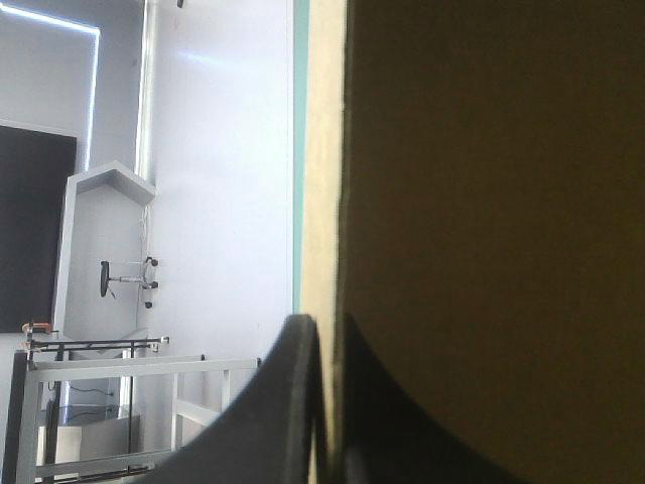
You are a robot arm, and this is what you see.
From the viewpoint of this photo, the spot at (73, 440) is 2.7 metres away.
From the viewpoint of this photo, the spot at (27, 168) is 3.1 metres away.
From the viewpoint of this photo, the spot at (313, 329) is 0.1 metres away.
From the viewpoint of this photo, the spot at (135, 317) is 3.3 metres away.
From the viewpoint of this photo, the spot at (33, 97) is 3.2 metres away.
